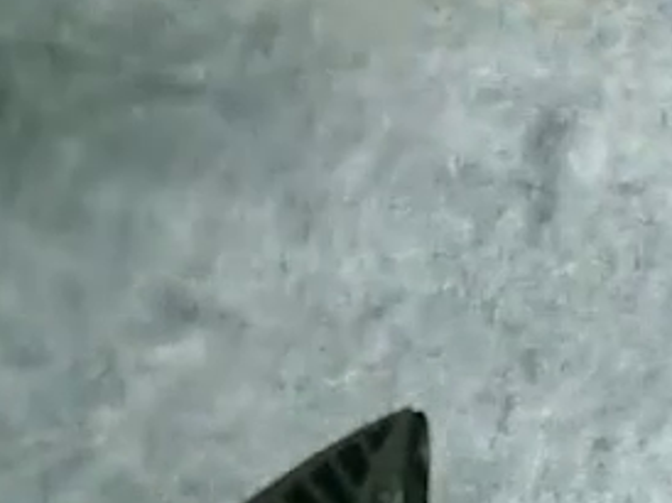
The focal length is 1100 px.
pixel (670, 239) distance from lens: 26.4 cm
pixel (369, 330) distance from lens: 25.8 cm
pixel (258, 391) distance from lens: 25.4 cm
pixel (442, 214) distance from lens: 26.2 cm
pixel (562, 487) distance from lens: 25.4 cm
